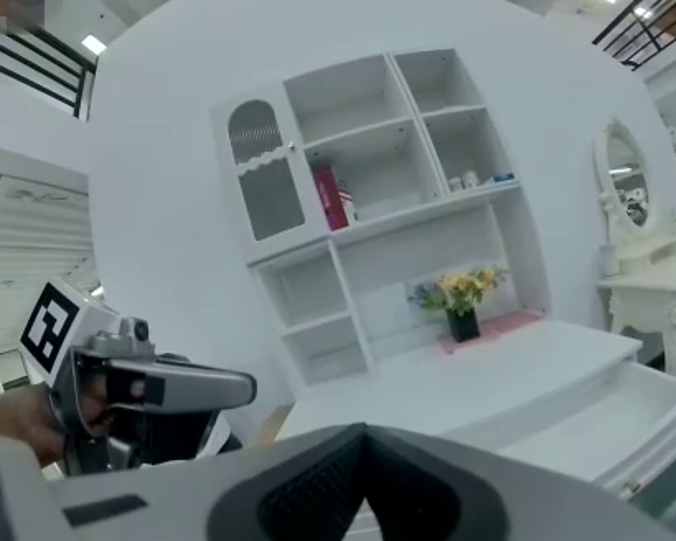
The spot at pixel <403, 307> is at a depth of 102.4 cm.
In this image, the depth of the spot at pixel <317, 408> is roughly 72.0 cm.
The camera depth at the spot at pixel <167, 289> is 118.5 cm.
Depth comparison of the spot at pixel <178, 291> and the spot at pixel <559, 286>: the farther is the spot at pixel <178, 291>.
The spot at pixel <558, 429> is at a depth of 37.4 cm.
The spot at pixel <558, 429> and the spot at pixel <559, 286> are 84.9 cm apart.
A string stretched from the spot at pixel <167, 289> to the spot at pixel <249, 169> would measure 78.9 cm.
